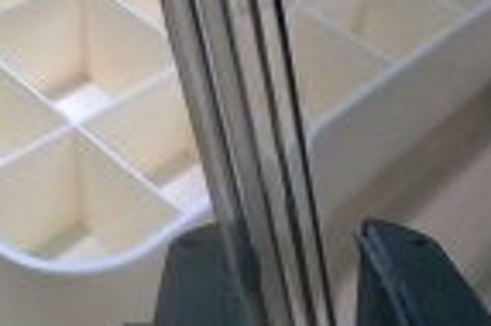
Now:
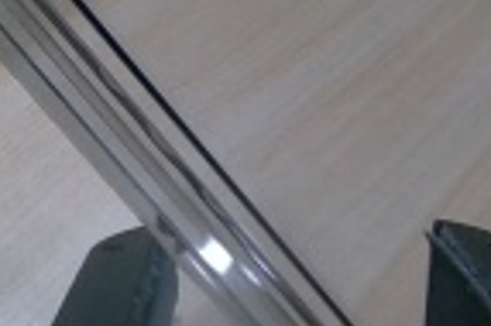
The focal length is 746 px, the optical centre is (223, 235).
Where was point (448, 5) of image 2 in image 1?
out of view
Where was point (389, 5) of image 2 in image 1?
out of view
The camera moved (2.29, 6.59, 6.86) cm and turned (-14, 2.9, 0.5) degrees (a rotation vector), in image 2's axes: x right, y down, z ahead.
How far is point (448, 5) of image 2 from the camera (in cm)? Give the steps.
In image 1: out of view, so can't triangulate
Depth ≈ 18.5 cm
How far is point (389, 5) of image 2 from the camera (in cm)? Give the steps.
In image 1: out of view, so can't triangulate
Depth ≈ 18.1 cm
